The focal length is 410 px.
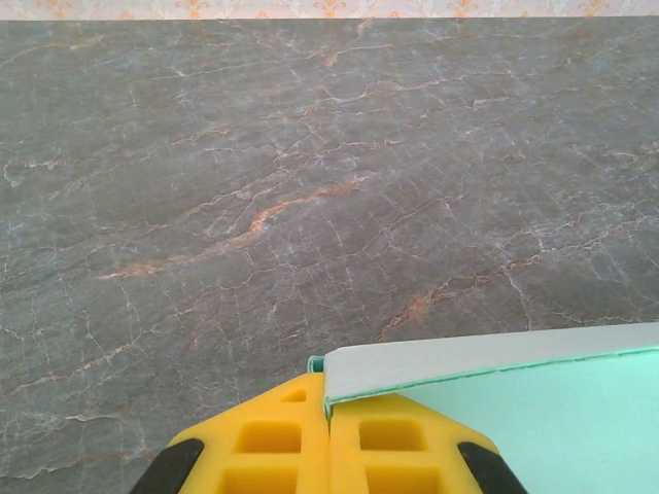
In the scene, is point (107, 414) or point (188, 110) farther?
point (188, 110)

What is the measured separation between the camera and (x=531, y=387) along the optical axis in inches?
3.54

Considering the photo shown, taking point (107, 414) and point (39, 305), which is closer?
point (107, 414)

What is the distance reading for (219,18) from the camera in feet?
1.40

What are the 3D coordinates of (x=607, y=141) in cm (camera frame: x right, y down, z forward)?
(22.4, -8.4, 31.8)

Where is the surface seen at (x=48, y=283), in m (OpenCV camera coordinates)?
(-0.161, 0.021, 0.234)

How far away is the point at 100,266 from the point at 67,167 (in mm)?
99

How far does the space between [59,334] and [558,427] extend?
0.23m

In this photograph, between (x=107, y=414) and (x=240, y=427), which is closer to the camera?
(x=240, y=427)

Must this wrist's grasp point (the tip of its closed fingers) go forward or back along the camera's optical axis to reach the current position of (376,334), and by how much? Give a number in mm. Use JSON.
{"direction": "forward", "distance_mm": 126}

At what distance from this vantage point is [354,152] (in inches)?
11.96

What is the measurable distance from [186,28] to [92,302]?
0.31 meters

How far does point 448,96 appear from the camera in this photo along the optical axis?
1.144 ft

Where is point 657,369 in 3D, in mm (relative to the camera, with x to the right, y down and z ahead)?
(77, 28, 92)

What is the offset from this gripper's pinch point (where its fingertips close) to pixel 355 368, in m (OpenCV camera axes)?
(0.006, -0.008, -0.005)

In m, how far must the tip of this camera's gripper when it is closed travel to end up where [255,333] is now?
0.13

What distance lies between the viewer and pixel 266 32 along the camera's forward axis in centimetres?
40.7

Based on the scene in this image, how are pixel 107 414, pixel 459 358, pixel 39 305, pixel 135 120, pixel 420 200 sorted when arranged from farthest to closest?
pixel 135 120
pixel 420 200
pixel 39 305
pixel 107 414
pixel 459 358

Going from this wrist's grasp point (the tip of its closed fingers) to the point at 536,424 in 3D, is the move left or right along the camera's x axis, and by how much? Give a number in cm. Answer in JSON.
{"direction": "right", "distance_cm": 4.7}

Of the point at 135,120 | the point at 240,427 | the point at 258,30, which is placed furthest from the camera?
the point at 258,30

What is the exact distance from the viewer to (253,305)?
0.750 feet

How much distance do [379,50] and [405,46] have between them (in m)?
0.03

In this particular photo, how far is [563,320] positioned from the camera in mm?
227

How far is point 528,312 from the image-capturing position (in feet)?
0.75

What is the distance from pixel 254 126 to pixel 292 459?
0.29m

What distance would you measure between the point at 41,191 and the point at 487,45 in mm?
412

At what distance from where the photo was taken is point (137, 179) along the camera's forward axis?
284mm
